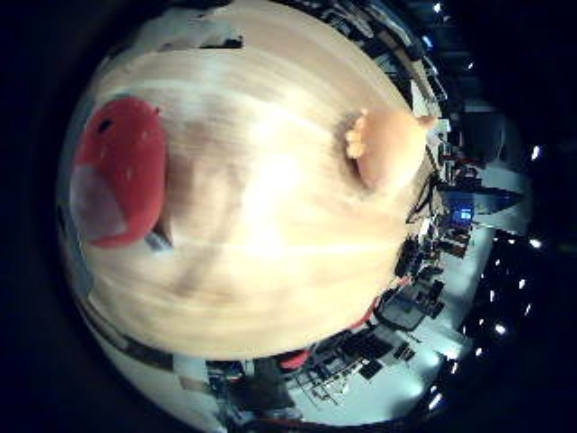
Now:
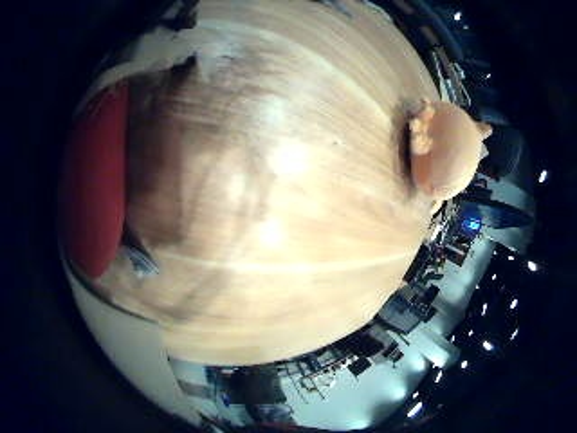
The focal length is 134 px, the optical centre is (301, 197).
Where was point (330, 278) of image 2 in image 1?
[299, 263]
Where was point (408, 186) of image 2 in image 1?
[360, 185]
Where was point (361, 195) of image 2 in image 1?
[311, 194]
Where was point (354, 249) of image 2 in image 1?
[315, 238]
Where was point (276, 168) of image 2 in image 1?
[244, 181]
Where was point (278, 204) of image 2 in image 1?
[247, 203]
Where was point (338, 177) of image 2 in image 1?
[288, 183]
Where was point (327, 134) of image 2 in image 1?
[277, 155]
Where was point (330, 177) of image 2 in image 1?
[282, 183]
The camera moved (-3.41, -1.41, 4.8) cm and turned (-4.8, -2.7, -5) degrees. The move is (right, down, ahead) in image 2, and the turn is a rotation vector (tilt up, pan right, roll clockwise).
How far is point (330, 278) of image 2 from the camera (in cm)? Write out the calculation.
In image 1: (299, 263)
Lens distortion: too large to triangulate
Depth by eye ≈ 13.3 cm
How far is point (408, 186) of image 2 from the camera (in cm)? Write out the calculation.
In image 1: (360, 185)
Lens distortion: too large to triangulate
Depth by eye ≈ 15.7 cm
